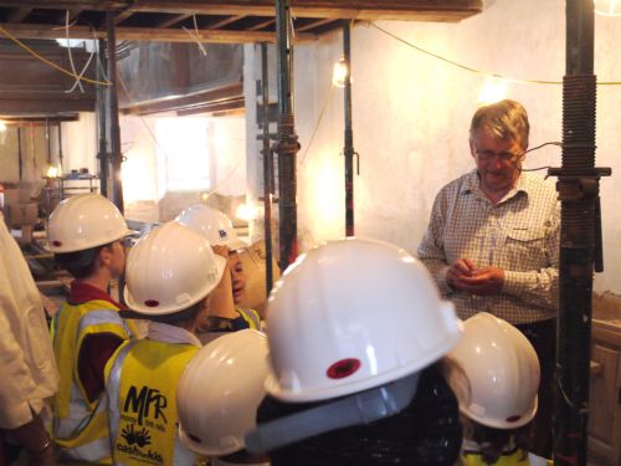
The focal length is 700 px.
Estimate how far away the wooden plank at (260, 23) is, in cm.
673.6
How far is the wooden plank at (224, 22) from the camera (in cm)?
650.4
